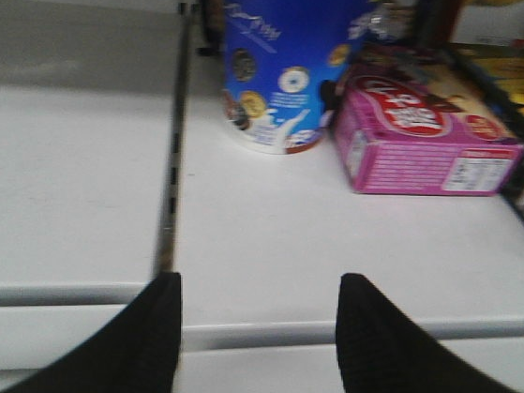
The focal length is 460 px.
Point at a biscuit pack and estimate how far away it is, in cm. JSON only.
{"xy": [415, 132], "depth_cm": 24.8}
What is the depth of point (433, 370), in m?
0.075
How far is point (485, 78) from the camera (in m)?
0.310
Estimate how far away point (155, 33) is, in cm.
41.7
